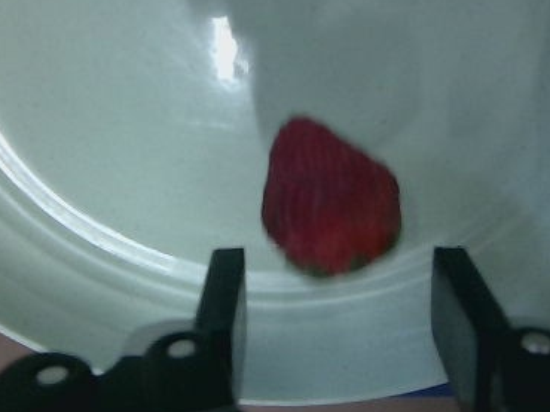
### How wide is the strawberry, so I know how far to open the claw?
Approx. 3.2 cm.

